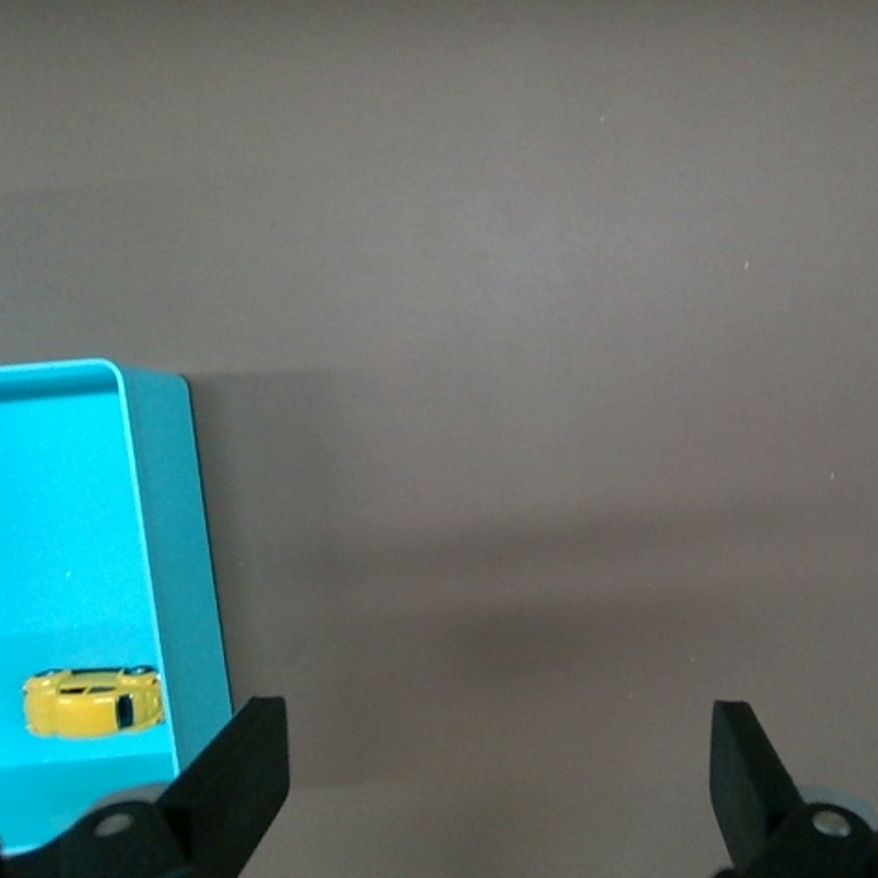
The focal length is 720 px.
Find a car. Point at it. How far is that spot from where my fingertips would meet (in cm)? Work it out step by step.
Where the fingertips would meet: pixel (503, 712), depth ~ 16.4 cm
Car: pixel (93, 699), depth ~ 52.9 cm
Ahead = object depth - fingertip depth = 52.9 - 16.4 = 36.5 cm
Right of the fingertips ~ -32.8 cm
Down from the fingertips ~ 13.0 cm
Straight-line distance = sqrt(ahead**2 + right**2 + down**2) = sqrt(36.5**2 + (-32.8)**2 + 13.0**2) = 50.8 cm
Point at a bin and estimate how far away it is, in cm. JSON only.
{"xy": [191, 543], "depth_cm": 52.7}
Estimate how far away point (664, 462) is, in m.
0.558
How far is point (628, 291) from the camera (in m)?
0.545
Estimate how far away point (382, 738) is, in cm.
57.8
